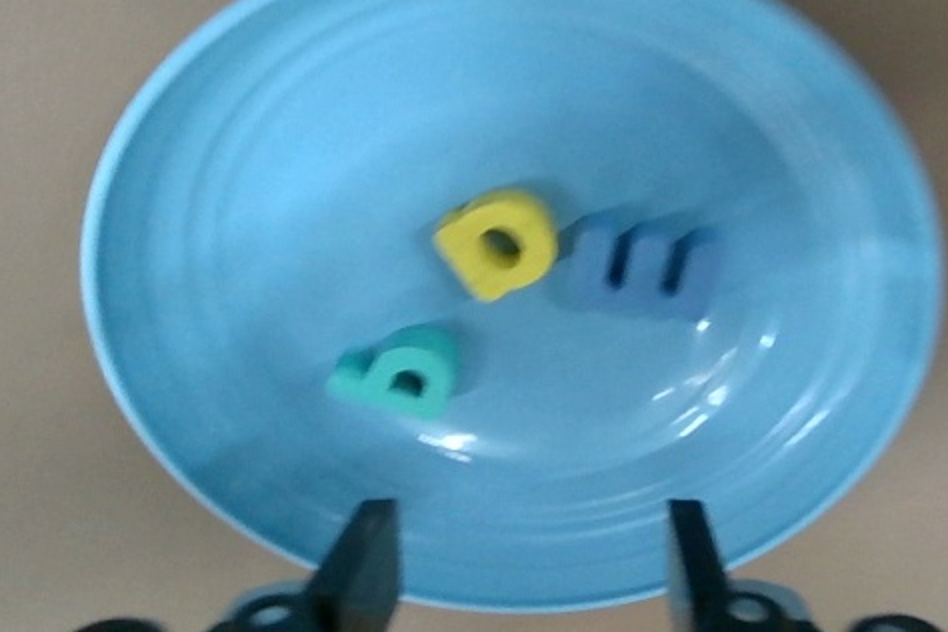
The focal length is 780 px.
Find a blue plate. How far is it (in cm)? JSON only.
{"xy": [595, 71], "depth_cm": 16.7}
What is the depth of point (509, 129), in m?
0.18
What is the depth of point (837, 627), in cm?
28.5
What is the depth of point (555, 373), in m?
0.21
